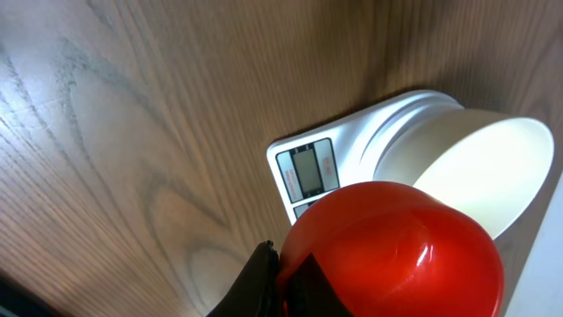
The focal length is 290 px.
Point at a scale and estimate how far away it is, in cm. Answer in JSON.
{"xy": [323, 159], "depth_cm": 28.2}
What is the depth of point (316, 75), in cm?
25.5
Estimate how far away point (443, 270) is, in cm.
10.3
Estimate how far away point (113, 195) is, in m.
0.254
